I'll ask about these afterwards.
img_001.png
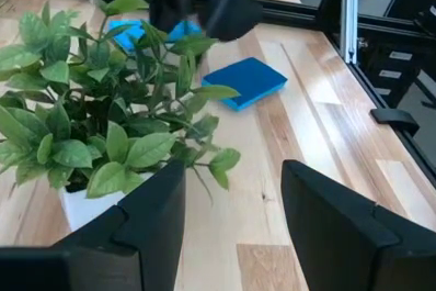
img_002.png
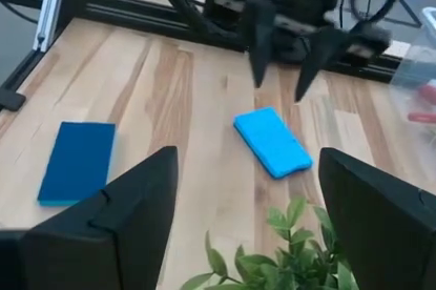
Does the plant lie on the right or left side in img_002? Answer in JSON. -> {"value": "right"}
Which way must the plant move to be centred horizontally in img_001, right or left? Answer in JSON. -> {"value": "right"}
